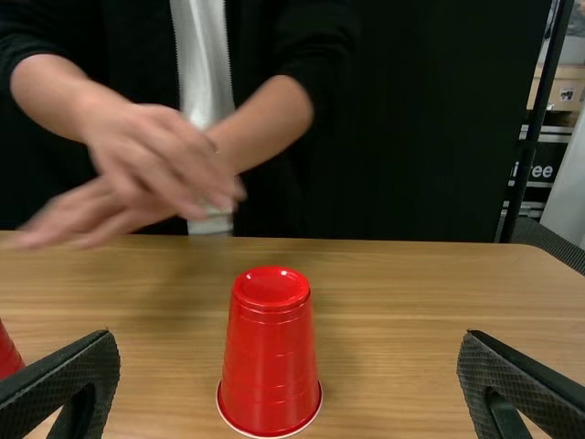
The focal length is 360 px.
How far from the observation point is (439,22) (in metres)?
0.785

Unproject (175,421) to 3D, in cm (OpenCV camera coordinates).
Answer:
(-9.4, 16.8, 29.5)

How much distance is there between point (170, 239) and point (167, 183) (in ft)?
1.222

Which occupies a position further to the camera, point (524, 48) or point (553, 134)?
point (553, 134)

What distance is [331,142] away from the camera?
873 mm

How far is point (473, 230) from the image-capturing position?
100.9cm

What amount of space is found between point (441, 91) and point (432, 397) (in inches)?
29.05

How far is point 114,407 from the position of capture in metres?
0.305

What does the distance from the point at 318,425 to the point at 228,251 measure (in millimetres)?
343

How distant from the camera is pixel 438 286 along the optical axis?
0.505 meters

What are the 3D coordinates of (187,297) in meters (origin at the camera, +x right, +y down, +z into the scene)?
(-0.129, 0.100, 0.464)

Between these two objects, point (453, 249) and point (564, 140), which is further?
point (564, 140)

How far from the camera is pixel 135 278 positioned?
1.658 ft

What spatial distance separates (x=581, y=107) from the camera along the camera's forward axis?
1.961 meters

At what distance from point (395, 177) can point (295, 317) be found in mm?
739

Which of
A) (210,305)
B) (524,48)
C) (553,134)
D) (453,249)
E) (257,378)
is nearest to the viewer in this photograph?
(257,378)

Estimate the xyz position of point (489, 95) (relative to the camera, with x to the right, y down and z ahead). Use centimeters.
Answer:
(49.2, -30.5, 85.2)

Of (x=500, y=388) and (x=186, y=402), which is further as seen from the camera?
(x=186, y=402)

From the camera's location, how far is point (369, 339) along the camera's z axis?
39.7 centimetres

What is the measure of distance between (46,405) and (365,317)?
40.0 centimetres

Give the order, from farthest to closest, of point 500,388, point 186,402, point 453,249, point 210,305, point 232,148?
point 453,249 > point 210,305 > point 232,148 > point 186,402 > point 500,388

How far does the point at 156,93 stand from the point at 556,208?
89.59 inches

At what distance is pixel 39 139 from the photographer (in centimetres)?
64.9
